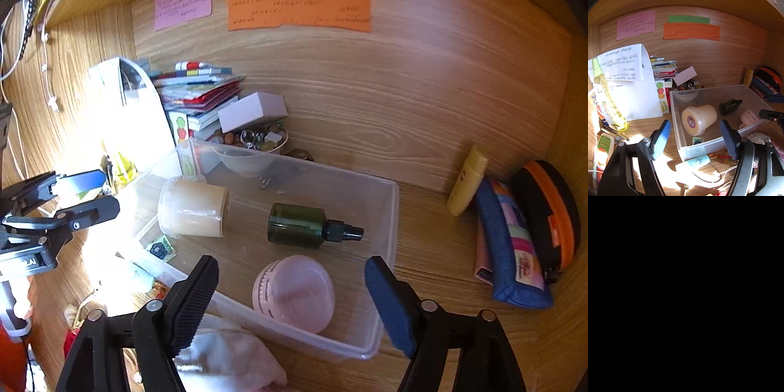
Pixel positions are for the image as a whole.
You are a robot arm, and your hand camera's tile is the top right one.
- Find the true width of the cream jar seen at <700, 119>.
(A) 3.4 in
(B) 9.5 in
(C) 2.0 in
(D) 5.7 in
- (A) 3.4 in
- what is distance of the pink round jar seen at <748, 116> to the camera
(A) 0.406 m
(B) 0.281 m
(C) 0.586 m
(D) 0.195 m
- (D) 0.195 m
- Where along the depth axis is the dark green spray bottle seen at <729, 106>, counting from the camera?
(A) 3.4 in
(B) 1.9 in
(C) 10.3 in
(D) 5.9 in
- (C) 10.3 in
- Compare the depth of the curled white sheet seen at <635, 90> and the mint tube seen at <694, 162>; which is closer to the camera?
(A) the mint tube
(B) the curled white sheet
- (A) the mint tube
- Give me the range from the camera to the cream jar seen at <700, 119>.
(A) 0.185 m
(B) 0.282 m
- (A) 0.185 m
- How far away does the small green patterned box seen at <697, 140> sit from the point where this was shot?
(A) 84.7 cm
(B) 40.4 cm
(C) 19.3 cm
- (C) 19.3 cm
